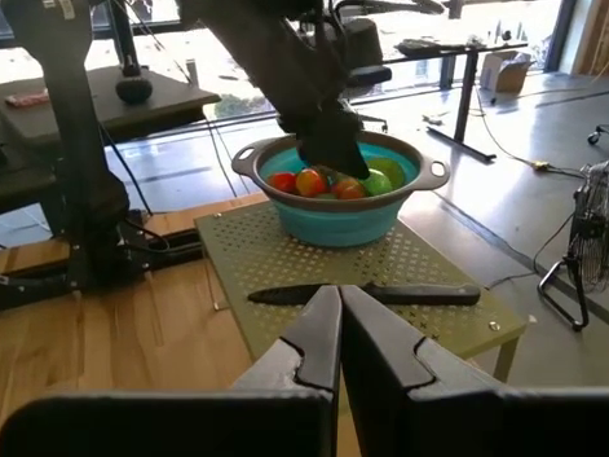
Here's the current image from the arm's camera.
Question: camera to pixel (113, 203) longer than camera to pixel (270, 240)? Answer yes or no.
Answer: yes

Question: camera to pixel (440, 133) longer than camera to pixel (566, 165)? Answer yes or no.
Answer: yes

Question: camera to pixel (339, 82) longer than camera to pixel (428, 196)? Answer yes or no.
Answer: no

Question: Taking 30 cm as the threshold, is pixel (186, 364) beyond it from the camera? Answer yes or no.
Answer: yes

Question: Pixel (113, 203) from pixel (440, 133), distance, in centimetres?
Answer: 329.6 cm

